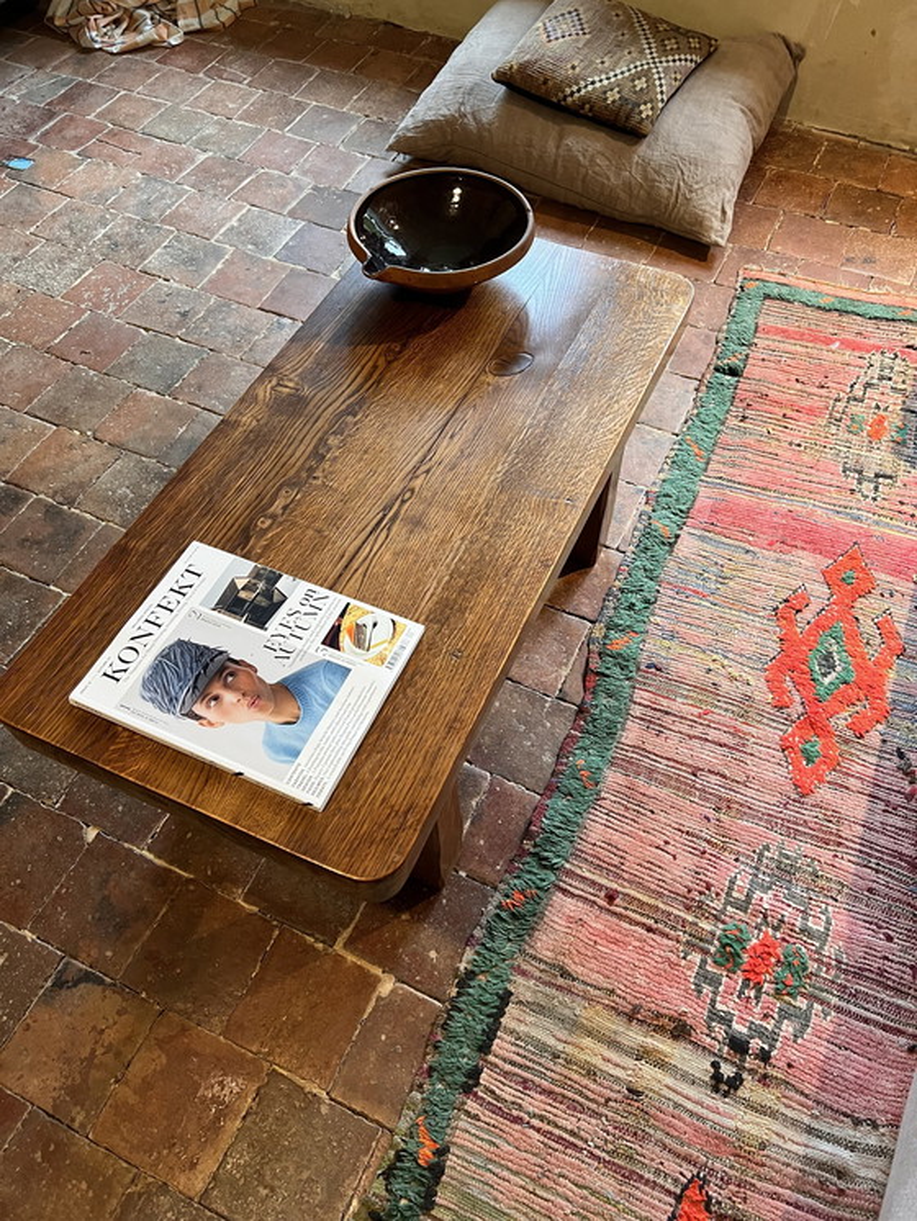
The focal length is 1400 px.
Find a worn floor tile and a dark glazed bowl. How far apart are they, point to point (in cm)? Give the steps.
Worn floor tile: at (179, 1103), depth ≈ 153.9 cm
Dark glazed bowl: at (441, 229), depth ≈ 181.6 cm
Offset across the image ≈ 107.2 cm
Depth offset = 181.6 - 153.9 = 27.7 cm
Straight-line distance = √(offset across the image² + depth offset²) = √(107.2² + 27.7²) = 110.7 cm
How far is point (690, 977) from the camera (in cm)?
159.0
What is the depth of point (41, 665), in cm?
140.9
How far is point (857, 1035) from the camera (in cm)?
154.8
